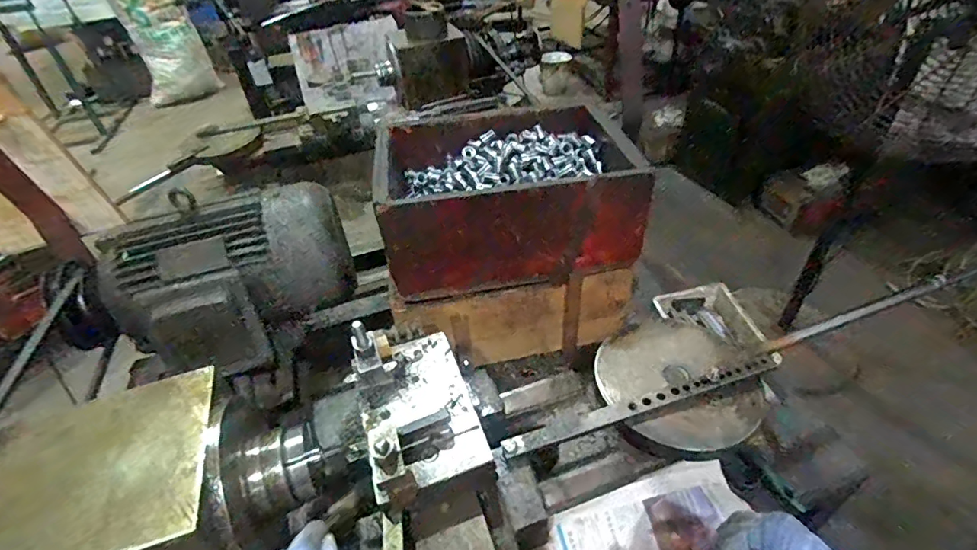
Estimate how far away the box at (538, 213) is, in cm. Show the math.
Endpoints: (373, 206), (654, 182)
Physical size ~ 41.3 cm
Size in pixels = sqrt((654 - 373)**2 + (206 - 182)**2) = 282 px
Focal length ~ 490 px
Distance from the camera = focal length * physical size / size in pixels = 490 * 41.3 / 282 = 71.8 cm
